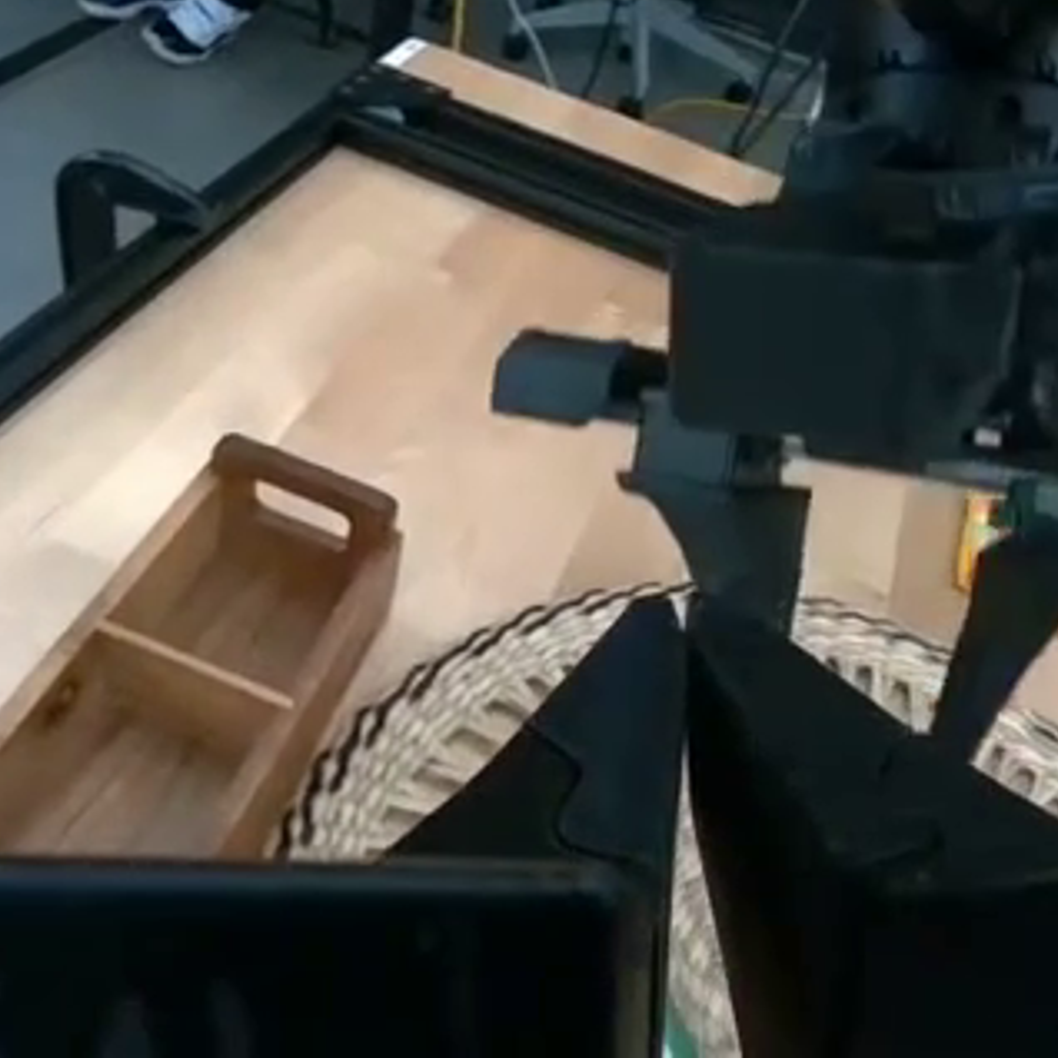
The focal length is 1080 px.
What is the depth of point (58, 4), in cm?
237.5
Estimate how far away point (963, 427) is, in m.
0.172
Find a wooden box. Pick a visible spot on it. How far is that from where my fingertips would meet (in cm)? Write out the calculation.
Where the fingertips would meet: pixel (655, 658), depth ≈ 11.0 cm
Wooden box: pixel (181, 677), depth ≈ 34.3 cm
Ahead = object depth - fingertip depth = 34.3 - 11.0 = 23.3 cm
Right of the fingertips ≈ -12.9 cm
Down from the fingertips ≈ 4.7 cm
Straight-line distance = sqrt(ahead^2 + right^2 + down^2) = sqrt(23.3^2 + (-12.9)^2 + 4.7^2) = 27.0 cm
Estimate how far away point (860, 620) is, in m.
0.473
